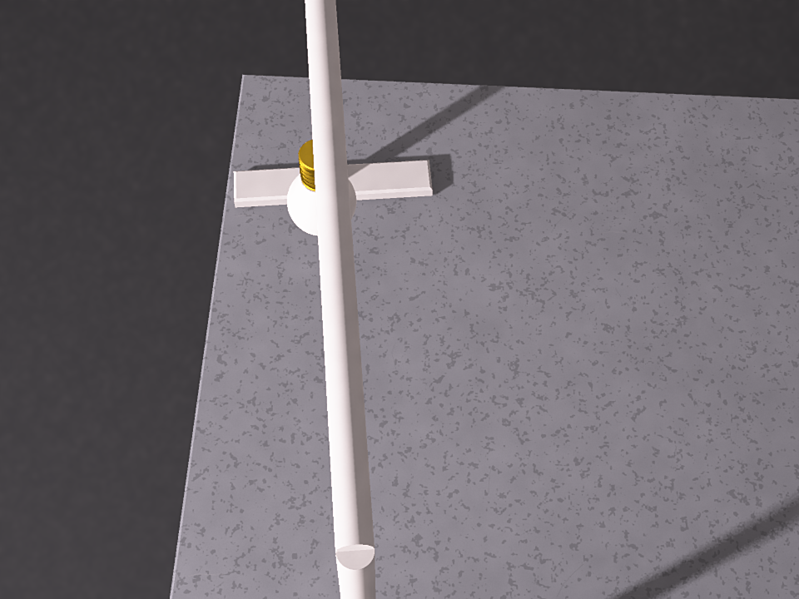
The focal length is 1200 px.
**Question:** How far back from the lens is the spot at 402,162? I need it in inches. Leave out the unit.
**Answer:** 38.8

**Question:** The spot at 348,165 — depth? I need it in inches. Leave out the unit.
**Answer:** 38.7

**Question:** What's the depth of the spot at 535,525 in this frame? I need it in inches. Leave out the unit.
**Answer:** 33.5

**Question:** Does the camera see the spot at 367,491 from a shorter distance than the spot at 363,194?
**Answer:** yes

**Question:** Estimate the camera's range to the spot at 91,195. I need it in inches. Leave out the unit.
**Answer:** 82.6

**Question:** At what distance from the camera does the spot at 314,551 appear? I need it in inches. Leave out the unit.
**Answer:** 33.1

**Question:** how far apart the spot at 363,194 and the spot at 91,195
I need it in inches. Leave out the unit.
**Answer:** 48.8

